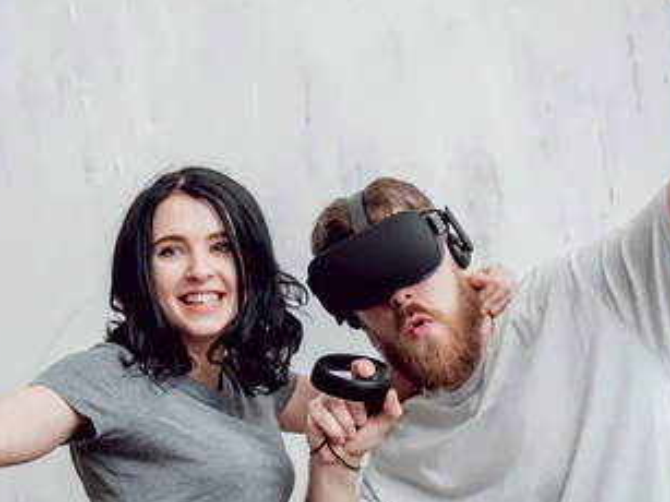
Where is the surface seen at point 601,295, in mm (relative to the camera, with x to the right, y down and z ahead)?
(362, 62, 1638)

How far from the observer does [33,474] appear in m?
2.43

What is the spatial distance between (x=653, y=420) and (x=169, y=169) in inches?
45.0

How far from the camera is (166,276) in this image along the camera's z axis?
1.56 meters

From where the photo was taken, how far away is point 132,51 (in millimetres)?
2458

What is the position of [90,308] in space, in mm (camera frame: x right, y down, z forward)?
(-506, 119, 2432)

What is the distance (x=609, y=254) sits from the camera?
1631mm

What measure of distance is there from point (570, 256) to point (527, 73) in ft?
2.85

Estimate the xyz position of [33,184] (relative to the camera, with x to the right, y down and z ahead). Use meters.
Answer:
(-0.62, -0.14, 2.44)

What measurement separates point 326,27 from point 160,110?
38cm

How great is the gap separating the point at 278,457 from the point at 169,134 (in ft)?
3.43

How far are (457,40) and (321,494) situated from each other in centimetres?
118

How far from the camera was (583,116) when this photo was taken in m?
2.48

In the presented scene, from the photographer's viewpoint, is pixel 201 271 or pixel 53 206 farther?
pixel 53 206

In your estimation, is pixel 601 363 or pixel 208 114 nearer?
pixel 601 363

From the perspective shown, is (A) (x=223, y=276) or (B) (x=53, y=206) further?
(B) (x=53, y=206)

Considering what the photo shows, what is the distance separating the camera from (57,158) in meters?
2.45

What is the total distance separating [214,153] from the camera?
96.2 inches

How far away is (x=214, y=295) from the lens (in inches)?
61.2

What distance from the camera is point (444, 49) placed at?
2.48 m

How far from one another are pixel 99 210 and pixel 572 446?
1203 millimetres
